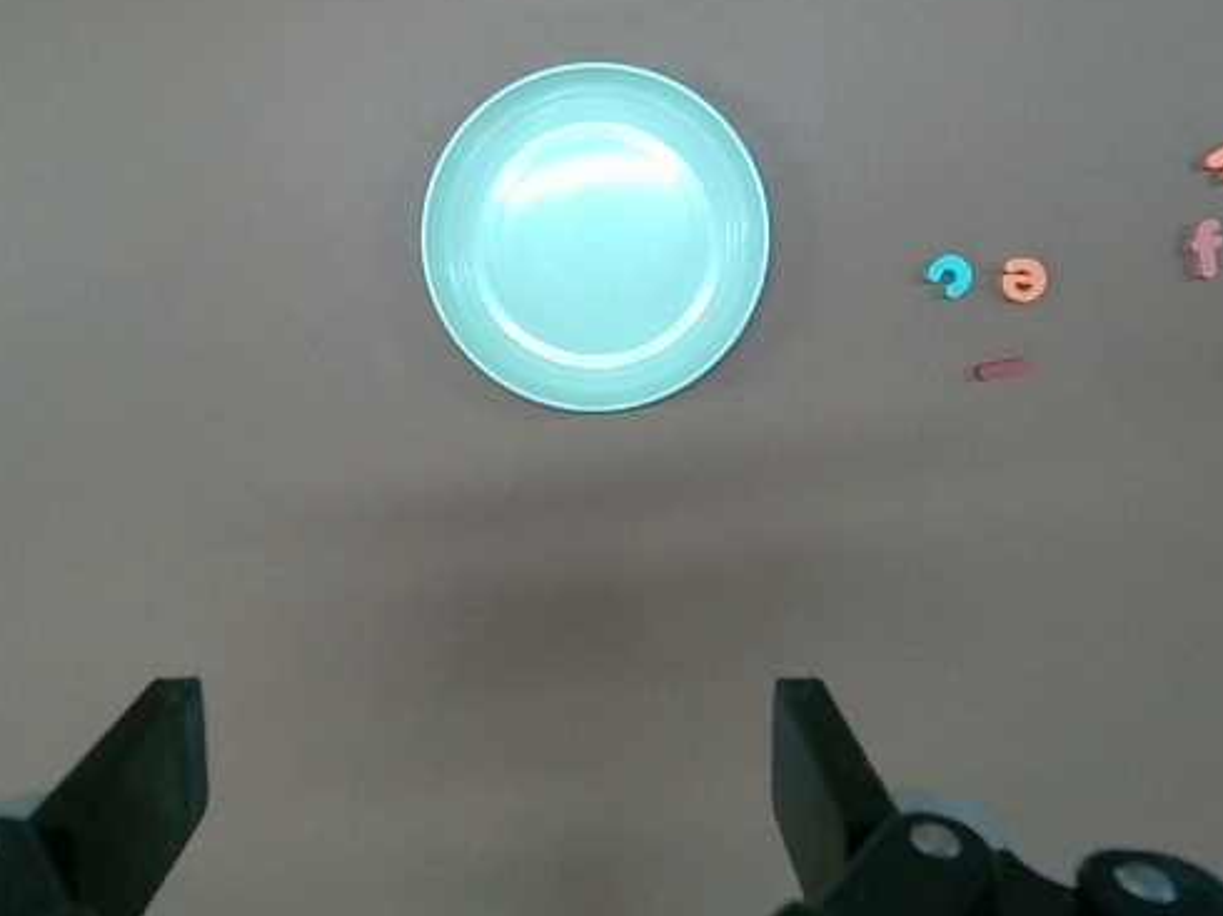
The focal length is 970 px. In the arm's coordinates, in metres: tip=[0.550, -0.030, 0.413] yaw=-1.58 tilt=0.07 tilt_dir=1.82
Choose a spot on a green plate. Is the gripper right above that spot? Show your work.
Green plate: at (597, 238)
Spot straight below the gripper: (584, 363)
Gap right in the picture ≈ 0.008 m
Gap up in the picture ≈ 0.074 m
Picture right, in the arm's axes = (cos(yaw), sin(yaw)) = (cos(-1.58), sin(-1.58)) = (-0.009, -1.000)
Picture up, in the arm's axes = (-sin(yaw), cos(yaw)) = (1.000, -0.009)
Move = gap right × picture right + gap up × picture up = 0.008 × (-0.009, -1.000) + 0.074 × (1.000, -0.009) = (0.074, -0.009) m
Target = tip + move = (0.550, -0.030) + (0.074, -0.009) = (0.624, -0.039) m
Distance to move = √(0.074² + (-0.009)²) = 0.075 m
Lined up (within 0.02 m)? 0.075 ≥ 0.02, so no
